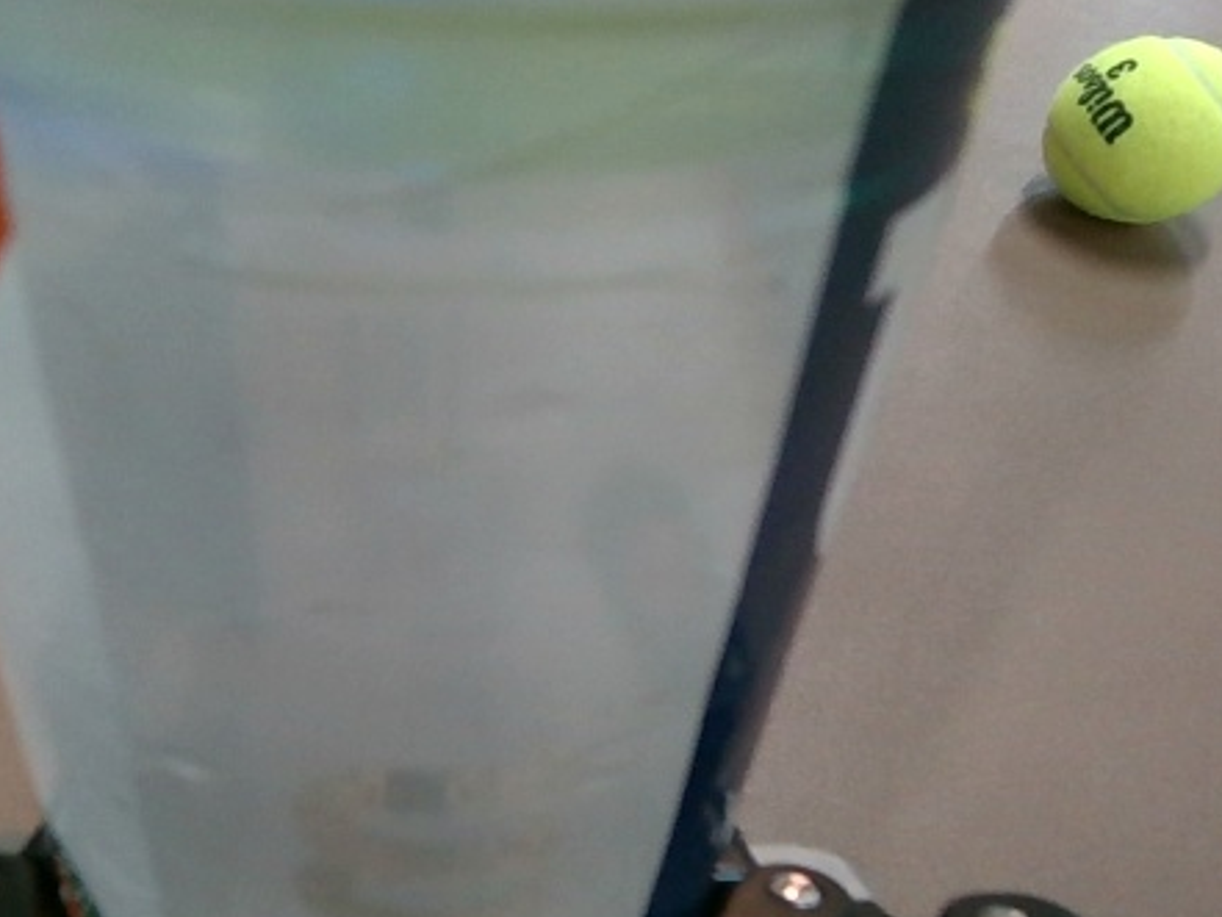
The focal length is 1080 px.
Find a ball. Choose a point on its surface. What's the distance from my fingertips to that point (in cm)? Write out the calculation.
Where the fingertips would meet: at (401, 811), depth ≈ 16.4 cm
Ball: at (1154, 128), depth ≈ 37.6 cm
Ahead = object depth - fingertip depth = 37.6 - 16.4 = 21.2 cm
Right of the fingertips ≈ 25.3 cm
Down from the fingertips ≈ -16.0 cm
Straight-line distance = √(ahead² + right² + down²) = √(21.2² + 25.3² + (-16.0)²) = 36.7 cm
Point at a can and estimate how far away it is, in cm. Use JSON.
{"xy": [408, 192], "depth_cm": 5.8}
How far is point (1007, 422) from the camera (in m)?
0.327
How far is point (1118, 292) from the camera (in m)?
0.378
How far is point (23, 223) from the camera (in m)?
0.064
